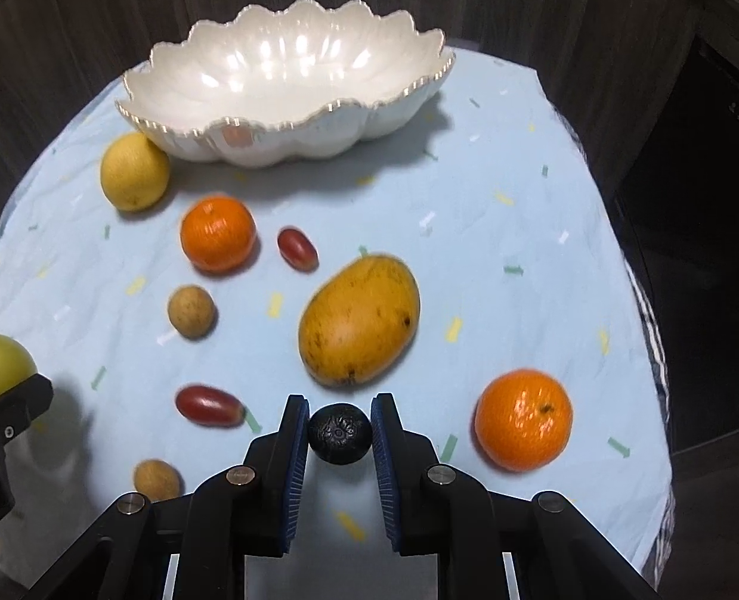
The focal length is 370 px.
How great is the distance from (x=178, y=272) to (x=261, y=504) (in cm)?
17.7

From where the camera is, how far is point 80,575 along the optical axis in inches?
1.45

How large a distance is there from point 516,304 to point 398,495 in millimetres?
155

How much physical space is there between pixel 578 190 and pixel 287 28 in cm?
34.1

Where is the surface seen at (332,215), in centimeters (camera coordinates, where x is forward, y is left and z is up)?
(23.2, 2.3, 5.4)

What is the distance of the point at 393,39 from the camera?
0.993 ft

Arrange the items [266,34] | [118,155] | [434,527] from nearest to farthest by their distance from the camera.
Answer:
[434,527] < [118,155] < [266,34]

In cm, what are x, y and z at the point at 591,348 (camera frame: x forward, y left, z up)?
(18.6, -13.0, -2.7)

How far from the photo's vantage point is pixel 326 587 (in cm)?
12.3

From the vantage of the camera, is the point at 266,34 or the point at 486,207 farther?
the point at 266,34

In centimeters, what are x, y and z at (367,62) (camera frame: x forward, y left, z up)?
(32.1, -0.2, 24.4)

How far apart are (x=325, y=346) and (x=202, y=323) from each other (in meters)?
0.071

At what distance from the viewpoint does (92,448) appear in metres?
0.143

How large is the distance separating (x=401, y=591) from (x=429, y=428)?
0.079 m

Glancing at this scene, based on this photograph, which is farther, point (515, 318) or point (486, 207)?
point (486, 207)

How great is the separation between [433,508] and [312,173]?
0.235 meters

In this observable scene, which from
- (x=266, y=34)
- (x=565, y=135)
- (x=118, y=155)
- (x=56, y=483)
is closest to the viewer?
(x=56, y=483)

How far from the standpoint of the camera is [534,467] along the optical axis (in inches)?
5.44

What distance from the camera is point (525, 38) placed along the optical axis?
0.509 metres

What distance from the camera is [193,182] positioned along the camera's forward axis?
0.809 ft

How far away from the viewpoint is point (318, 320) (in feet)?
0.516

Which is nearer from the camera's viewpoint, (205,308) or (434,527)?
(434,527)

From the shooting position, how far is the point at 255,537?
2.33 inches
